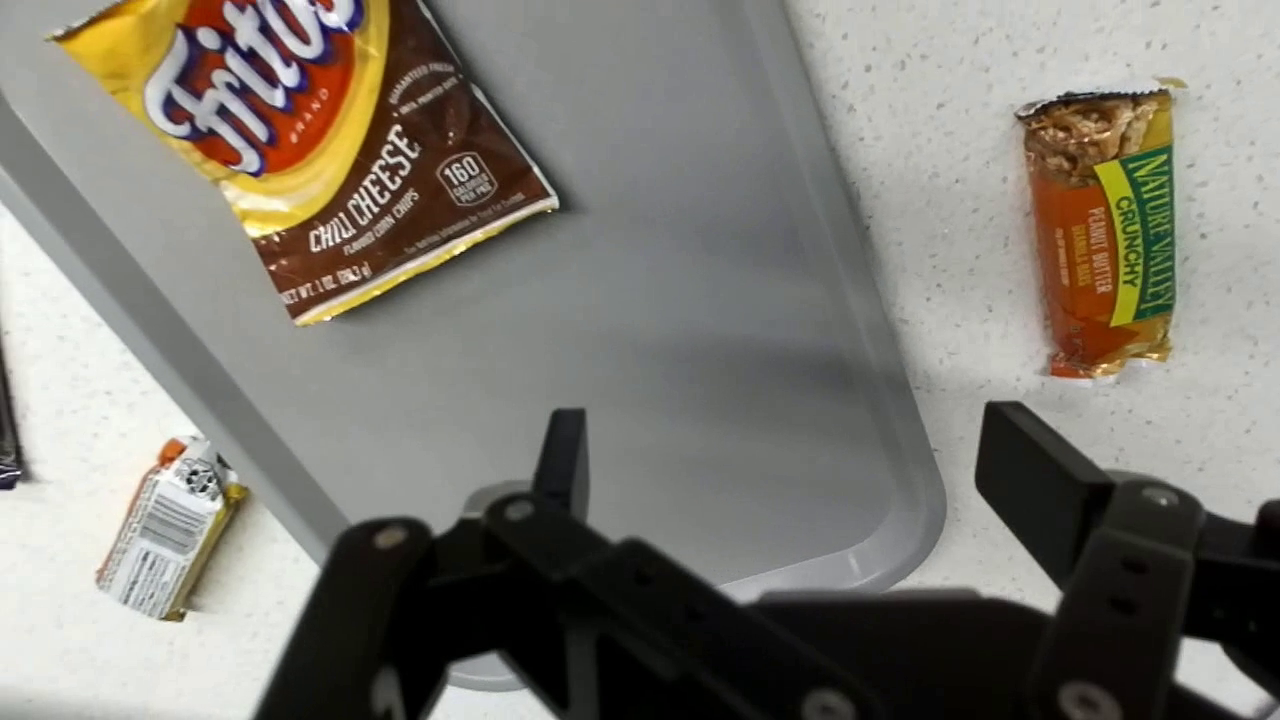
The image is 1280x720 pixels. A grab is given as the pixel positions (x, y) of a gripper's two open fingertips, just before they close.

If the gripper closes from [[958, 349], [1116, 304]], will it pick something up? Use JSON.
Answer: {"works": false, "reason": "finger_hits_object"}

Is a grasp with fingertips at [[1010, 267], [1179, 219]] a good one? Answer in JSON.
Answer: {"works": true}

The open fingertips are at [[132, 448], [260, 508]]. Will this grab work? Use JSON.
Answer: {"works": false, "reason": "off_balance"}

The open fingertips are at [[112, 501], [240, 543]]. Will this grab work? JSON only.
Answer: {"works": true}

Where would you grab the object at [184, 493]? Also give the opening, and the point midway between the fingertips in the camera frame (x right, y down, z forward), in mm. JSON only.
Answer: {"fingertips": [[110, 503], [234, 554]], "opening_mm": 64, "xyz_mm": [-245, 92, 378]}

